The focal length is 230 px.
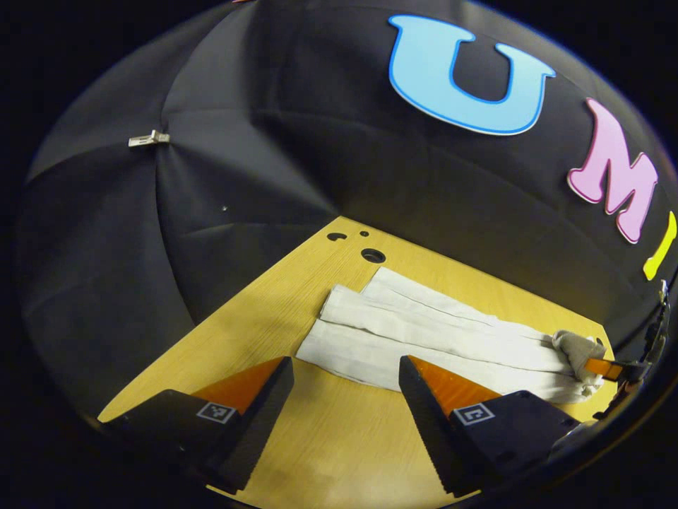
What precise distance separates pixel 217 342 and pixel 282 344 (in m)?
0.083

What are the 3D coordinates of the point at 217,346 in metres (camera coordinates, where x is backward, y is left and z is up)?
(-0.221, 0.146, -0.123)

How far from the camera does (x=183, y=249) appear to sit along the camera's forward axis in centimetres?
46.2

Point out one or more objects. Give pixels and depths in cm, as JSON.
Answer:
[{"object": "wooden table", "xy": [320, 431], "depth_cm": 15.9}, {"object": "white trousers", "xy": [433, 332], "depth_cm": 29.4}]

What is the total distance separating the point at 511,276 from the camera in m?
0.453

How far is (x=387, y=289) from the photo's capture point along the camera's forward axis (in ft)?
1.200

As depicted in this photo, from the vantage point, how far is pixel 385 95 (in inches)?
12.16

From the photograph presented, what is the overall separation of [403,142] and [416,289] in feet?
1.016

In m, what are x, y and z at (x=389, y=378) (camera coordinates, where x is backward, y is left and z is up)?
(-0.224, -0.058, -0.165)

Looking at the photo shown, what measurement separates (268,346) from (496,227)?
0.490m

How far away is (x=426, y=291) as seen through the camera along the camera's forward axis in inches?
14.82

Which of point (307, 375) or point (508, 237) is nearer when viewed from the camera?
point (307, 375)

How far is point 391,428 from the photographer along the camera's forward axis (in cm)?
16.9

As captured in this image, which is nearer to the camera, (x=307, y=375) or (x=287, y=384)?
(x=287, y=384)

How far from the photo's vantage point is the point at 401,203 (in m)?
0.464

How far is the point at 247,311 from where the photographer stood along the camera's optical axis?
0.280 meters

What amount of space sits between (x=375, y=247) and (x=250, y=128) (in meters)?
0.420

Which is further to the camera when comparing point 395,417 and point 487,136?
point 487,136
